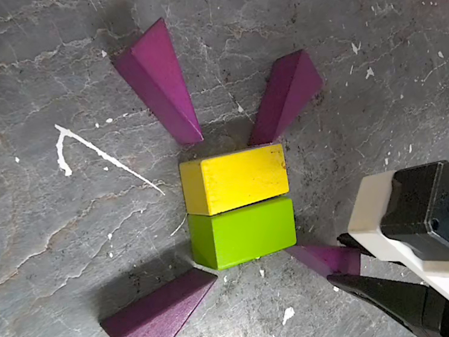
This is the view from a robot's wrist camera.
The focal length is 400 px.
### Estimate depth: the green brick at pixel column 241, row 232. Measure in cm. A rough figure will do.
23 centimeters

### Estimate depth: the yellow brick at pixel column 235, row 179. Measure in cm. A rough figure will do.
23 centimeters

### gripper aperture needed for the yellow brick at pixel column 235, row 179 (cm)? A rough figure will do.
3 centimeters

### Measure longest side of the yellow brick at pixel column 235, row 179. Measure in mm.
64 millimeters

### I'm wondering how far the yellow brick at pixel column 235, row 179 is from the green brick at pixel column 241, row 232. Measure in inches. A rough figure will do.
1 inch

